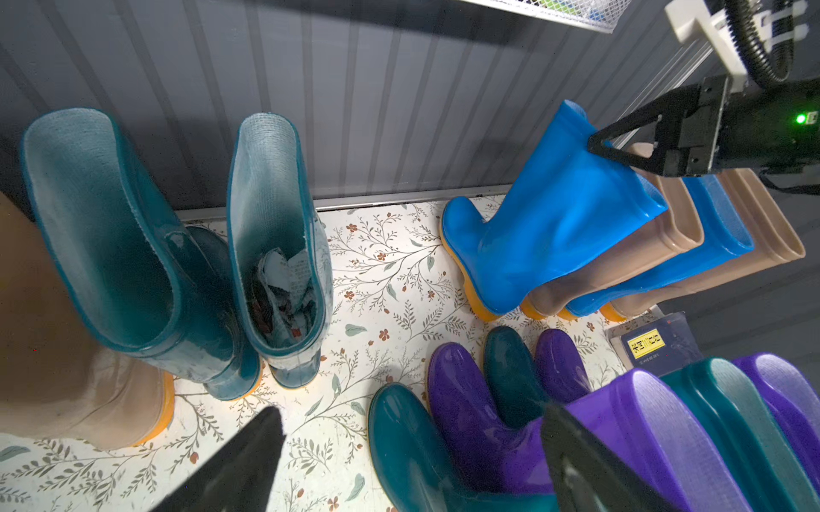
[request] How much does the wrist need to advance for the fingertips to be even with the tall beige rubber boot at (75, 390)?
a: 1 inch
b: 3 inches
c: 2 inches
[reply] b: 3 inches
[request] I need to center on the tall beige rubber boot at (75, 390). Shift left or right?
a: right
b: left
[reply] b: left
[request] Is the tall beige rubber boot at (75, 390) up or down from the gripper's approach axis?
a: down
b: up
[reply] a: down
